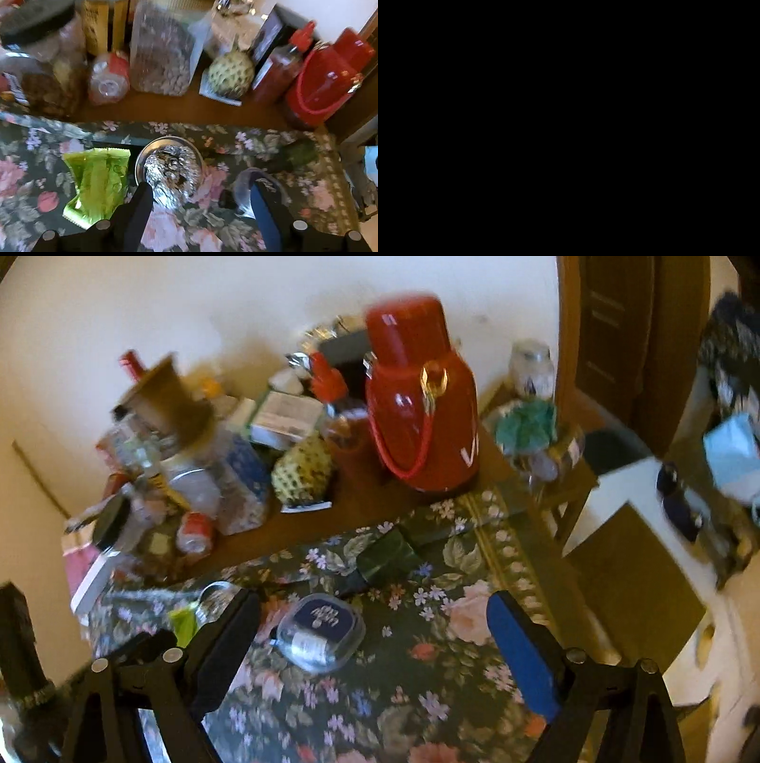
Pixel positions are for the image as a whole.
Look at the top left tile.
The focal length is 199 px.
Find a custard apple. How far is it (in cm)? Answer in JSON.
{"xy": [230, 77], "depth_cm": 27.9}
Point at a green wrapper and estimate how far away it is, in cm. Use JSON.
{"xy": [98, 182], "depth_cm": 18.1}
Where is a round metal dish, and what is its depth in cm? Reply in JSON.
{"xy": [151, 148], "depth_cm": 19.0}
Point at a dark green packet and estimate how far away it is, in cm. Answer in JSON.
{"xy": [294, 154], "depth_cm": 26.6}
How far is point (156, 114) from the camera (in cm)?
26.9
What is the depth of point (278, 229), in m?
0.072
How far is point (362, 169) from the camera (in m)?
1.198
